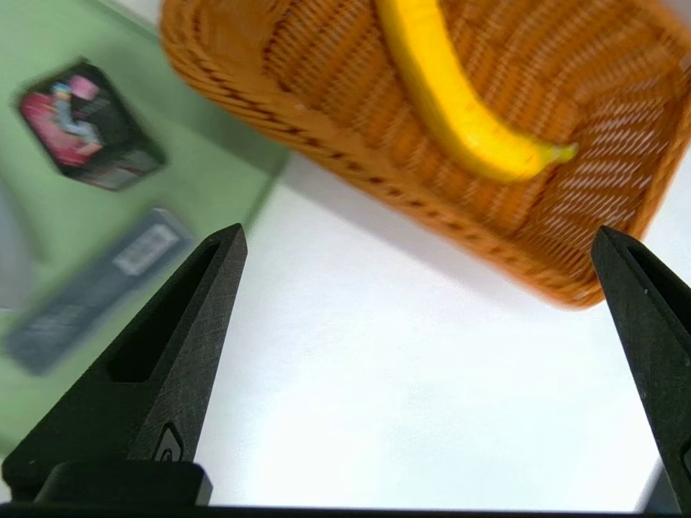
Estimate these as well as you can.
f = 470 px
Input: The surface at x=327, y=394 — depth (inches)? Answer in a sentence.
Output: It's 13.1 inches away.
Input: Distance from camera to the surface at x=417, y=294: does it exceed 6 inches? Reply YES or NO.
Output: YES
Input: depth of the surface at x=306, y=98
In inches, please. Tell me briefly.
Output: Roughly 12.4 inches.
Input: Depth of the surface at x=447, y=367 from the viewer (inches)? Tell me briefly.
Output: Depth: 13.9 inches.
